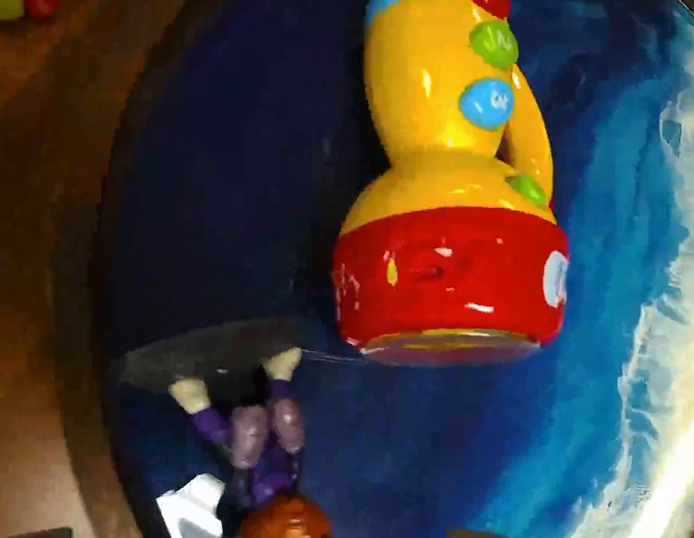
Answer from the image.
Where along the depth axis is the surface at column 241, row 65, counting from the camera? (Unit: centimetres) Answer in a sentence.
The distance between the lens and the surface at column 241, row 65 is 23.6 centimeters.
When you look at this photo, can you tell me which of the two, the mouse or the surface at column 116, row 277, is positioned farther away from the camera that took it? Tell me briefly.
The camera can't see the mouse from here.
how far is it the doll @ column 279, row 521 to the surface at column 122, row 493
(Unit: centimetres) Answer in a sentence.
In the real scene, the doll @ column 279, row 521 and the surface at column 122, row 493 are separated by 5.2 centimeters, point to point.
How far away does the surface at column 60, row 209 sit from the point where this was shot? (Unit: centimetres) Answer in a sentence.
From the look of it, the surface at column 60, row 209 is 17.1 centimeters from the camera.
